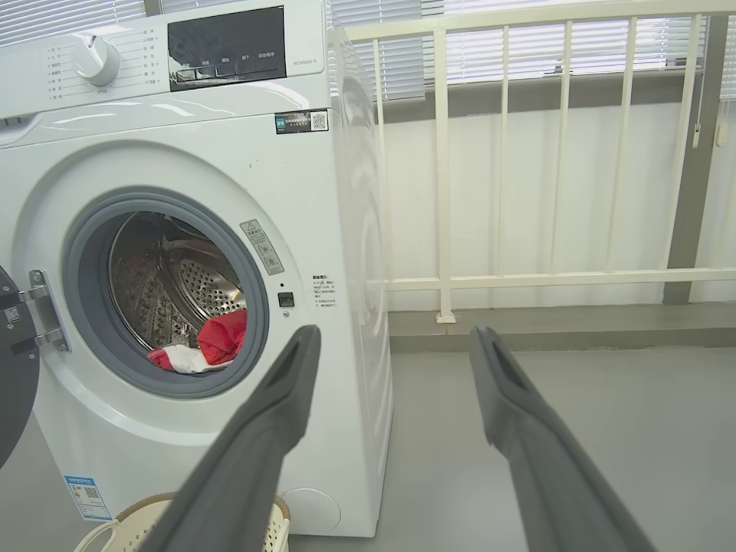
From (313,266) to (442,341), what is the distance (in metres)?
0.96

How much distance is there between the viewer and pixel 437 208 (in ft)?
4.83

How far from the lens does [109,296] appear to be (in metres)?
0.68

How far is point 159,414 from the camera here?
646 mm

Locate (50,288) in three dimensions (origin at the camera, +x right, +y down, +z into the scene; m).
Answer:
(-0.515, 0.021, 0.613)

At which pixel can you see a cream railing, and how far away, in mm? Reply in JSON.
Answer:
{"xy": [582, 153], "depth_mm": 1351}

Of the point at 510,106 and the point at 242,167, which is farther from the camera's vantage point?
the point at 510,106

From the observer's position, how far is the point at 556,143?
136.2 centimetres

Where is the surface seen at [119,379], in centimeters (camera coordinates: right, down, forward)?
(-42.8, 17.8, 64.1)

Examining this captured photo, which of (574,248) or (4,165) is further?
(574,248)

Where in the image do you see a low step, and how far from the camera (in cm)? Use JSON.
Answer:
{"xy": [621, 322], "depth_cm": 133.1}

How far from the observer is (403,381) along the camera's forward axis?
1209mm

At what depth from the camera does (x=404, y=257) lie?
5.053 feet

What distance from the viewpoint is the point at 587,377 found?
1124mm

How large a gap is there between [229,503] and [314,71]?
1.642 ft

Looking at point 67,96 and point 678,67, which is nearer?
point 67,96

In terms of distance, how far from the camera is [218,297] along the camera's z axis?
3.278ft

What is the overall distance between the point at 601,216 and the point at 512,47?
0.67m

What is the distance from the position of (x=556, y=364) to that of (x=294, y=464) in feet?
3.21
